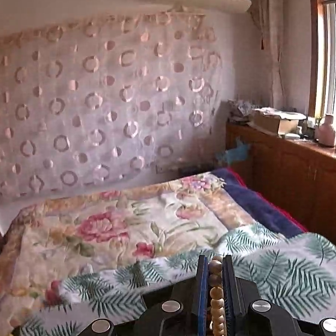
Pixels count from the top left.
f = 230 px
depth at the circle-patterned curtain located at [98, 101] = 6 ft.
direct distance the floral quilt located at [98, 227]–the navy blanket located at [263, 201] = 3 ft.
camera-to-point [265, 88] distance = 7 ft.
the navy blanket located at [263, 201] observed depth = 4 ft.
